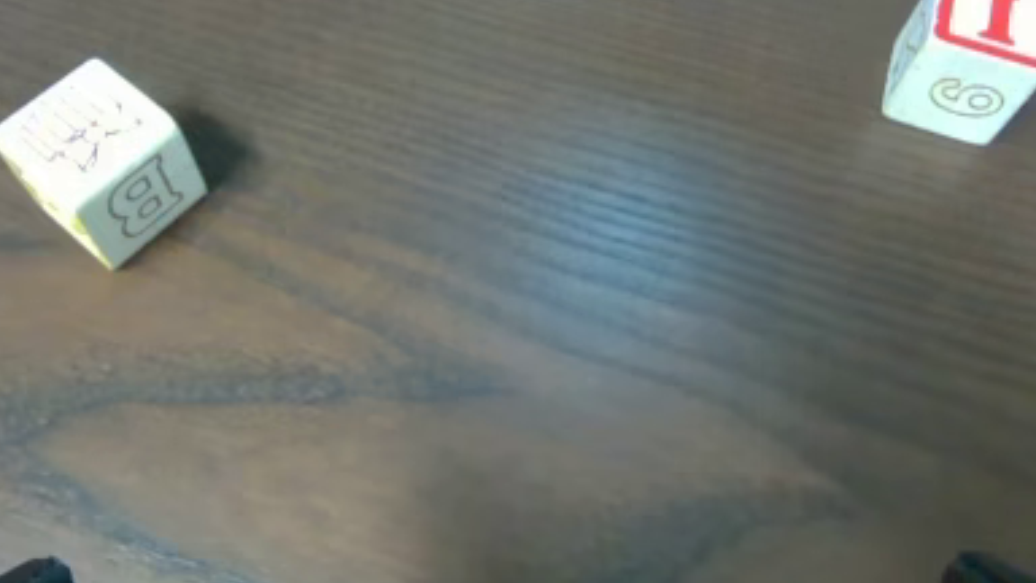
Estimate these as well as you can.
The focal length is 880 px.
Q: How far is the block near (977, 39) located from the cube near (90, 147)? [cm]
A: Around 20.9 cm.
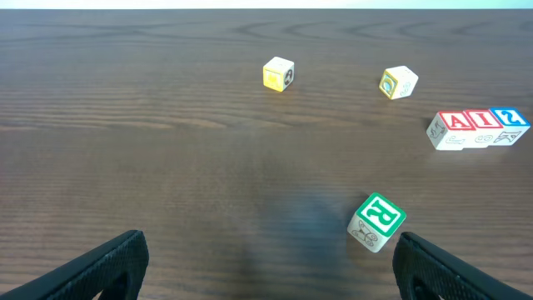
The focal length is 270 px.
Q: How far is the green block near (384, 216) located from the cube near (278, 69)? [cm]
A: Around 21.8 cm.
